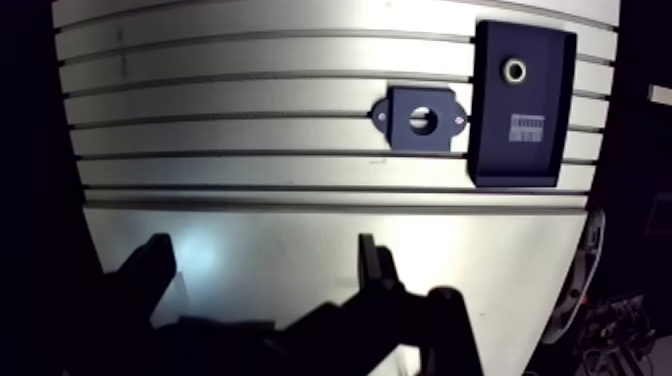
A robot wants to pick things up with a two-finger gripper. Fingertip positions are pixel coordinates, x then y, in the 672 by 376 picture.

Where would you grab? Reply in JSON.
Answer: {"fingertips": [[506, 92], [517, 49]]}

